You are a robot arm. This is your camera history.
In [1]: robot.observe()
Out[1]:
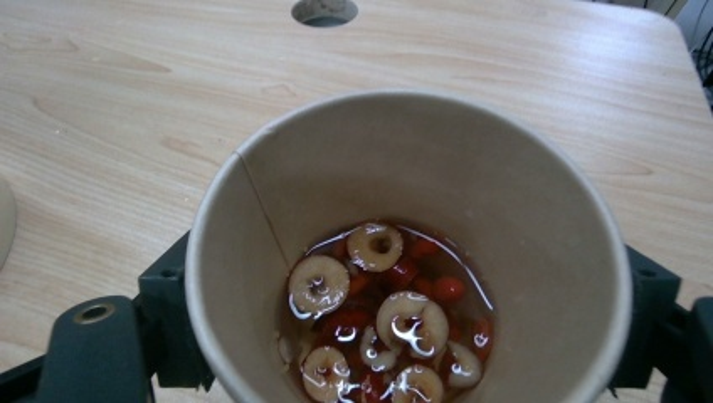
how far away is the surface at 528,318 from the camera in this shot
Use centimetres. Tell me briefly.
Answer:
The surface at 528,318 sits 8 cm from the camera.
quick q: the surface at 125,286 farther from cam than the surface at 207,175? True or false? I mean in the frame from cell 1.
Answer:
false
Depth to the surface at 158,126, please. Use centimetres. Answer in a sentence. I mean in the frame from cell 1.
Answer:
The distance from the camera to the surface at 158,126 is 20 cm.
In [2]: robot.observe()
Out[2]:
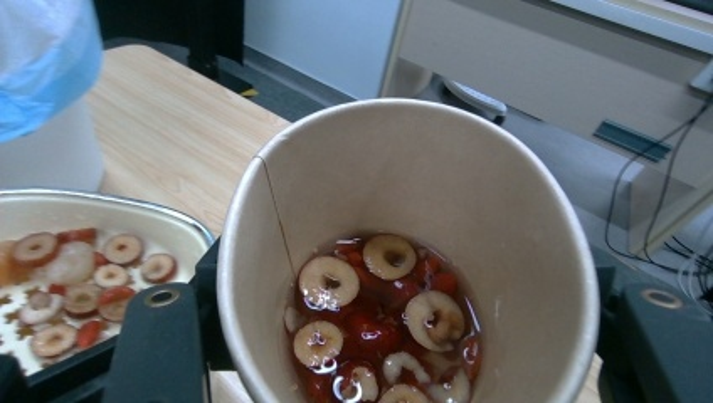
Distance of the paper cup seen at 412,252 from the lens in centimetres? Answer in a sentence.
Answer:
Looking through the camera, the paper cup seen at 412,252 is about 13 cm away.
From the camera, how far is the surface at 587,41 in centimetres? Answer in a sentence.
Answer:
From the viewpoint of this photo, the surface at 587,41 is 111 cm away.
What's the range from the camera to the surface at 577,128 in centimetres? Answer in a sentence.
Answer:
In this image, the depth of the surface at 577,128 is roughly 127 cm.
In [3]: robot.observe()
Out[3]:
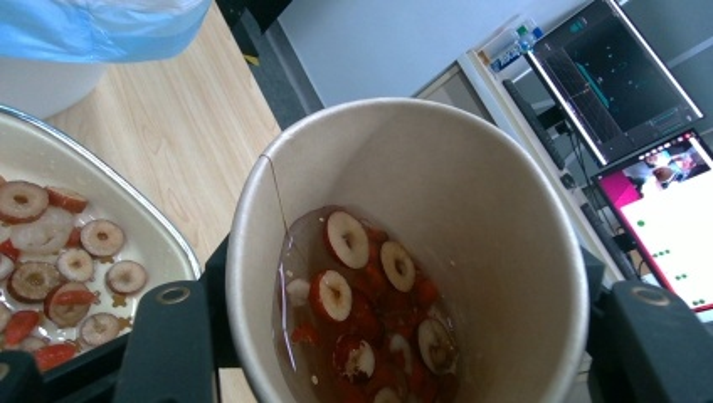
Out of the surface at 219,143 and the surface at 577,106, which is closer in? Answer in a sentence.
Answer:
Depth-wise, of the surface at 219,143 and the surface at 577,106, the nearer is the surface at 219,143.
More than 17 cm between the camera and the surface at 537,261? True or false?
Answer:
false
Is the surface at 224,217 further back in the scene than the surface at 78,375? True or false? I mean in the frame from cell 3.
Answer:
true
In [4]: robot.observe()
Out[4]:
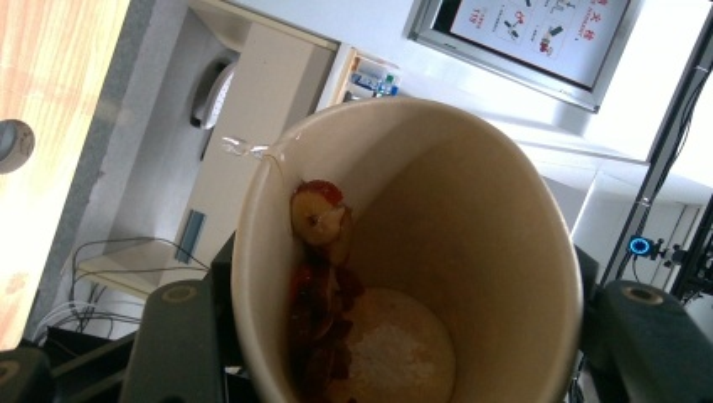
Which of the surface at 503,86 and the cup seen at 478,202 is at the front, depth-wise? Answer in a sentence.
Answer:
Looking at the surface at 503,86 and the cup seen at 478,202, the camera sits closer to the cup seen at 478,202.
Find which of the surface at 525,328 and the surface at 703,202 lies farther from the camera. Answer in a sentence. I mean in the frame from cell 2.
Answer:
Of the surface at 525,328 and the surface at 703,202, the one sitting further away is the surface at 703,202.
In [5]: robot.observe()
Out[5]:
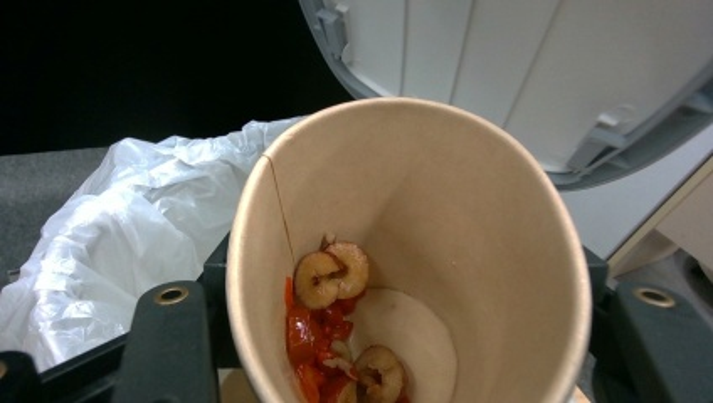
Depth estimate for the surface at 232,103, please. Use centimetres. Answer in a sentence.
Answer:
The surface at 232,103 has a depth from the camera of 91 cm.
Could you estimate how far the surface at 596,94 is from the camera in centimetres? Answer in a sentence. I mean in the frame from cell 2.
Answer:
The camera sees the surface at 596,94 at a depth of 118 cm.
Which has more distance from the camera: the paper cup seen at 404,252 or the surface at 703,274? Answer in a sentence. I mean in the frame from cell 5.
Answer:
Of the surface at 703,274 and the paper cup seen at 404,252, the more remote from the camera is the surface at 703,274.
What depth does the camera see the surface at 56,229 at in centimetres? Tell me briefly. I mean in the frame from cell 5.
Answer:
The surface at 56,229 sits 14 cm from the camera.
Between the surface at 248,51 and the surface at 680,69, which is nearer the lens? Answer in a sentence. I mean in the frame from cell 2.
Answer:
Between the surface at 680,69 and the surface at 248,51, the lens is nearest to the surface at 680,69.
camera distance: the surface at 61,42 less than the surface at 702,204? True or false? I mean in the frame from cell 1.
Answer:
false
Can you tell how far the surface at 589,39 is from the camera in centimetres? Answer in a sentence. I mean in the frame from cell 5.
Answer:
The camera is separated from the surface at 589,39 by 14 cm.
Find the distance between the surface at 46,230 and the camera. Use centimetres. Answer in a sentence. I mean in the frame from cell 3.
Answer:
From the lens, the surface at 46,230 is about 16 cm away.
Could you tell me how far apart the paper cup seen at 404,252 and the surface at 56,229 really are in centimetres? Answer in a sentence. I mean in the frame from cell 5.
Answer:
Measured point to point, the paper cup seen at 404,252 and the surface at 56,229 are 14 cm apart.
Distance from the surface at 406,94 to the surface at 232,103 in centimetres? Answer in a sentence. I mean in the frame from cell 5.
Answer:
The estimated distance from the surface at 406,94 to the surface at 232,103 is 78 cm.
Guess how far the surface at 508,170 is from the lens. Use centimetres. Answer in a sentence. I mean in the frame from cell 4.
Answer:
Along the camera's viewing axis, the surface at 508,170 is 9 cm out.
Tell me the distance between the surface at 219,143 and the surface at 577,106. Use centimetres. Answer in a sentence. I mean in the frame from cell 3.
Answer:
The Euclidean distance from the surface at 219,143 to the surface at 577,106 measures 160 cm.
